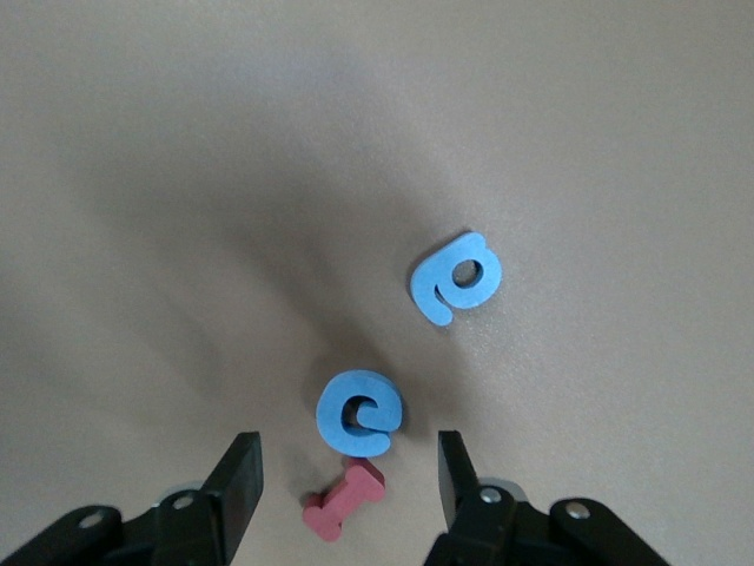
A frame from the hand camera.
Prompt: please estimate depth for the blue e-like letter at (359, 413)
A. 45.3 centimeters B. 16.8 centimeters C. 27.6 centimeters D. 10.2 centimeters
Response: B. 16.8 centimeters

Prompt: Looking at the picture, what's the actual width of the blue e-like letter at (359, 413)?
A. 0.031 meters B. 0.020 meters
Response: A. 0.031 meters

